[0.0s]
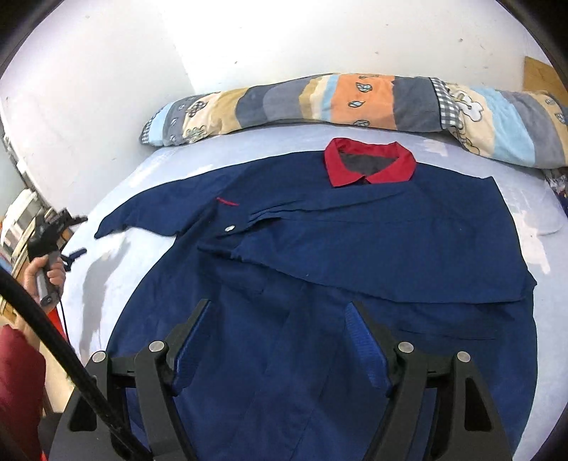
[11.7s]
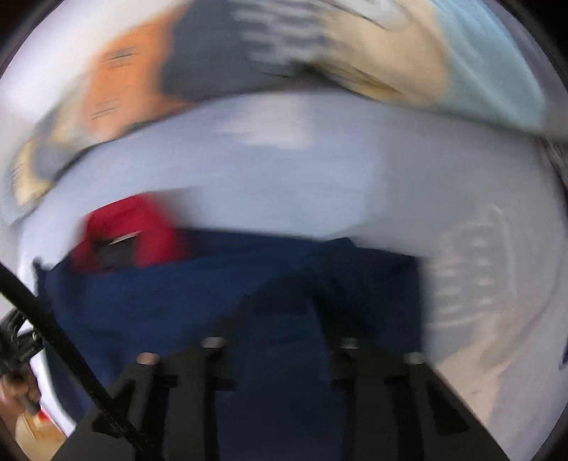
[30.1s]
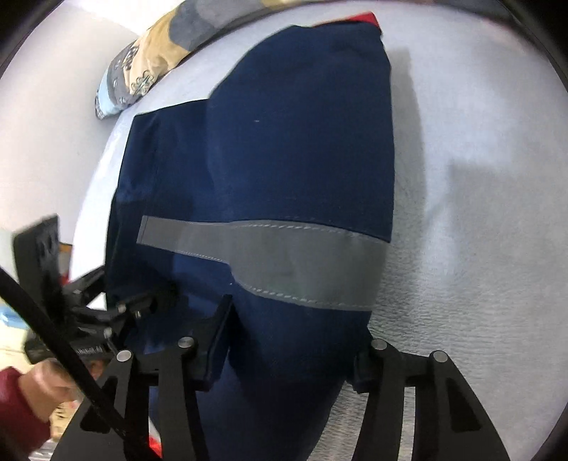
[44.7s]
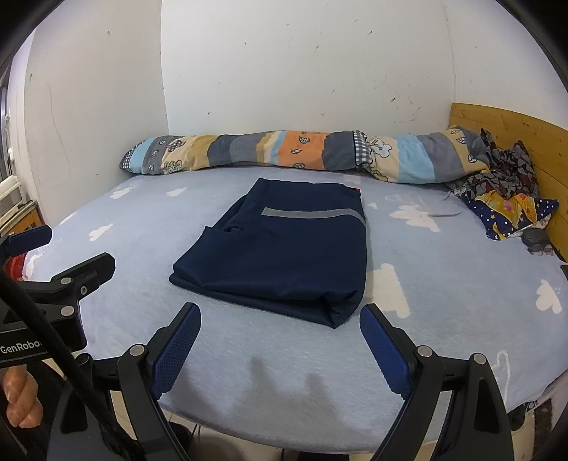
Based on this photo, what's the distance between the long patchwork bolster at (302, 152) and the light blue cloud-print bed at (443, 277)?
Approximately 59.6 centimetres.
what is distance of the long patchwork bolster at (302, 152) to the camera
Looks like 70.8 centimetres.
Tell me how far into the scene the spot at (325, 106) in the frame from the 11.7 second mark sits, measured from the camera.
Close to 15.6 centimetres.
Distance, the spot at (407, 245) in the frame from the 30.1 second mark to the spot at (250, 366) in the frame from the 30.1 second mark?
10.0 centimetres
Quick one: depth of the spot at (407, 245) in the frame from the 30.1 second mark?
It's about 10.3 centimetres away.
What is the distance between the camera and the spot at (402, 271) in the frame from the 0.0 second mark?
I'd estimate 19.7 centimetres.
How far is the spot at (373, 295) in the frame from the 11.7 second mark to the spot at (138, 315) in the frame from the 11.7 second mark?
Around 17.5 centimetres.
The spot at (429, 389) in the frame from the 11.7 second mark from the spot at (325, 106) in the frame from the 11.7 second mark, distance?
Straight line: 19.7 centimetres.
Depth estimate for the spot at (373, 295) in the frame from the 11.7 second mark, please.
It's 11.9 centimetres away.
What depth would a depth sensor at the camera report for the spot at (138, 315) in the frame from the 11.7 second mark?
About 14.4 centimetres from the camera.
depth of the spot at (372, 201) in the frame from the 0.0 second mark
It's about 24.9 centimetres away.
